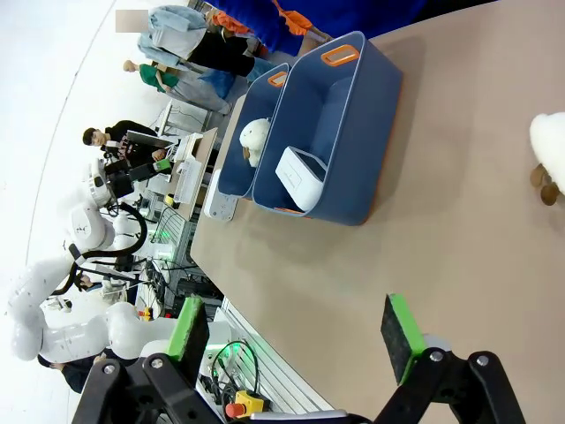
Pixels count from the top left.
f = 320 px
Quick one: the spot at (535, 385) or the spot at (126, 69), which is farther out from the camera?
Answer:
spot at (126, 69)
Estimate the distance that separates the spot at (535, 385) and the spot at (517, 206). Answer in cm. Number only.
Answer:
17.1
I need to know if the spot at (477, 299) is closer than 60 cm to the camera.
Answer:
Yes.
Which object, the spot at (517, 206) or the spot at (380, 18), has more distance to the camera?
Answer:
spot at (380, 18)
